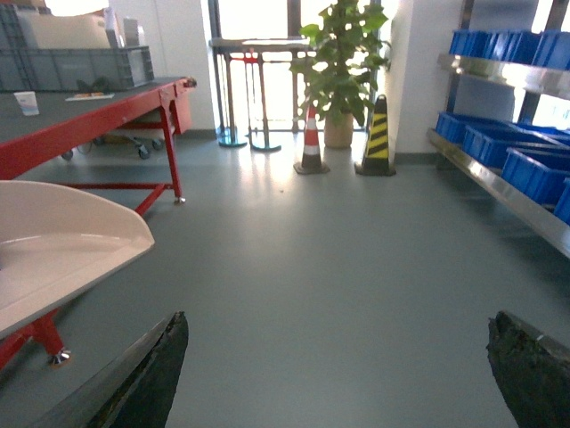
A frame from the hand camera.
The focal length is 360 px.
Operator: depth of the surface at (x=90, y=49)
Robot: About 1973 millimeters from the camera.
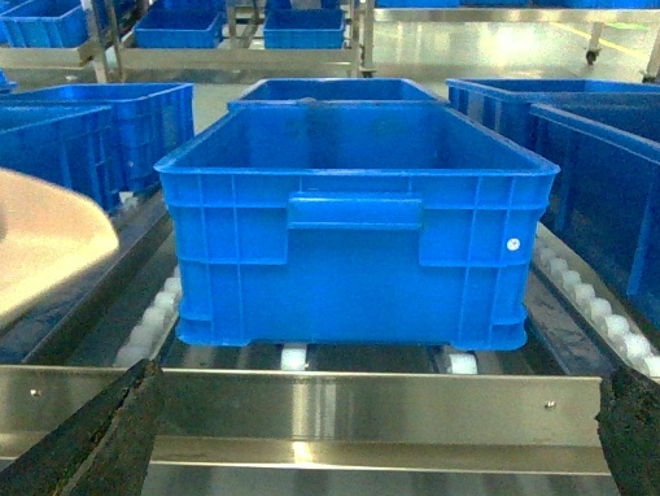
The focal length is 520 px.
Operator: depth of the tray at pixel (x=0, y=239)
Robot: About 362 millimeters from the camera.
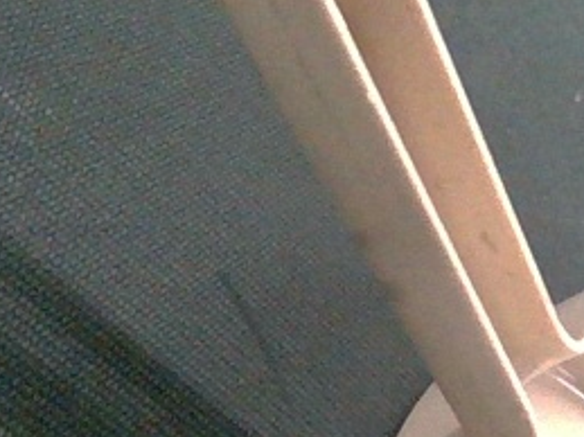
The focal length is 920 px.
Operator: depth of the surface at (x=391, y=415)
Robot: About 241 millimeters from the camera.
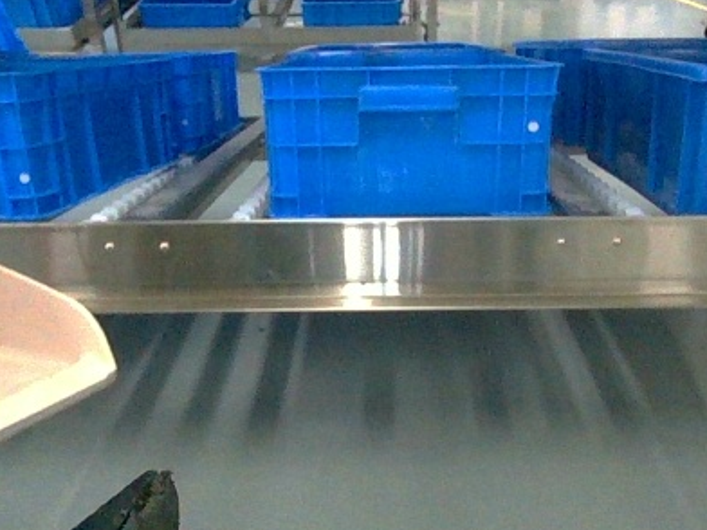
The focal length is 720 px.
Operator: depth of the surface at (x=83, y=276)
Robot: About 732 millimeters from the camera.
